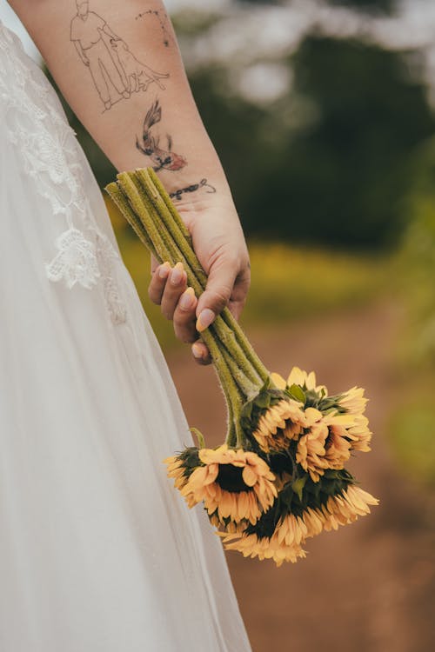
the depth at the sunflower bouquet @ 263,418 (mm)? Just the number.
1153
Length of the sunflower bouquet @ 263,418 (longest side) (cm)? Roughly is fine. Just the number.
41
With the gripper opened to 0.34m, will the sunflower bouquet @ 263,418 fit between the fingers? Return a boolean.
True
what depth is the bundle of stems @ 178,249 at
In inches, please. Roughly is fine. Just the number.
50
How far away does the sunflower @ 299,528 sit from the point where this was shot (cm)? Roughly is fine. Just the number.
117
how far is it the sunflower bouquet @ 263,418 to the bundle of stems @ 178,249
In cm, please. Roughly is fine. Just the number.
22
